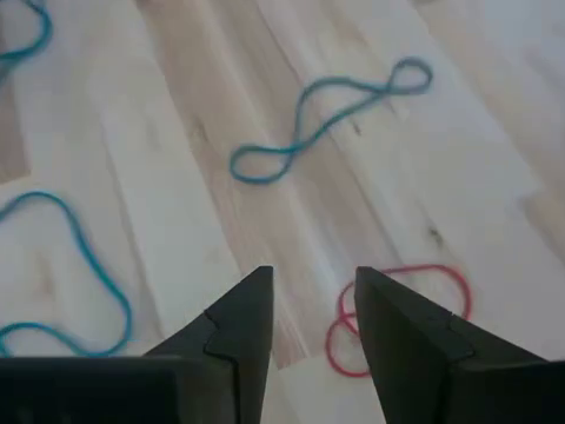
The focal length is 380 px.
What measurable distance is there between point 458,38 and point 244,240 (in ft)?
0.645

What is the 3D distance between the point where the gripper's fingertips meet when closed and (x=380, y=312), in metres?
0.027

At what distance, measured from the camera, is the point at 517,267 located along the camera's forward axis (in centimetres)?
19.5

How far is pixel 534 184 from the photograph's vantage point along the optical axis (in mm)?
214

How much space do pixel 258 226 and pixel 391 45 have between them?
15.2cm

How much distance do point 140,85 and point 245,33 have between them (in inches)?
3.00

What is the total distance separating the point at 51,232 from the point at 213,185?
8.8cm

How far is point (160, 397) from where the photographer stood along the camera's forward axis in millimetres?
36

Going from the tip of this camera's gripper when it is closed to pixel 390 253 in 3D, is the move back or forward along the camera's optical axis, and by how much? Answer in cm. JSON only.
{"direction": "forward", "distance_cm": 8.7}

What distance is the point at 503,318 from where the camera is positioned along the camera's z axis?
18.6 cm

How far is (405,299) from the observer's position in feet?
0.271

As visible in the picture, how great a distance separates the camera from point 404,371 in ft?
0.244

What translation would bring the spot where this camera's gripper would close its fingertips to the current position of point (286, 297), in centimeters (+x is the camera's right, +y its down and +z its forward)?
(-0.7, 2.3, 7.8)

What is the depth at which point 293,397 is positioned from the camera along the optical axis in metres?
0.171

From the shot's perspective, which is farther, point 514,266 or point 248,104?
point 248,104

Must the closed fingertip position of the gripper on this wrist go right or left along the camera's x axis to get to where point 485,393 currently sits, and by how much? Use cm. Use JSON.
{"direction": "right", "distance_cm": 1.8}

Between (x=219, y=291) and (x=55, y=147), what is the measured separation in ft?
0.418

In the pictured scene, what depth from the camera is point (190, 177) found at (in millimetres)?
210

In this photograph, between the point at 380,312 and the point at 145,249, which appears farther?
the point at 145,249

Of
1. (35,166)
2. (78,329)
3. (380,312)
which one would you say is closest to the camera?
(380,312)

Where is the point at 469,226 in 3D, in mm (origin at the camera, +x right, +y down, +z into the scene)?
(99, 8, 203)

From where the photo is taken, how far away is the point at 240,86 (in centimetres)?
23.4

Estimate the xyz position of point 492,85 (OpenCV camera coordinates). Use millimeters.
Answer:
(132, -79, 239)

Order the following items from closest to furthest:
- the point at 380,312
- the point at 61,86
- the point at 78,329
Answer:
the point at 380,312 → the point at 78,329 → the point at 61,86

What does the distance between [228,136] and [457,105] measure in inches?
5.49

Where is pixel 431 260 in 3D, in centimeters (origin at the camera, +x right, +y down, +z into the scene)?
(7.6, 2.5, 19.6)

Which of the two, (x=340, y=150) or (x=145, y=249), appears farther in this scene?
(x=340, y=150)
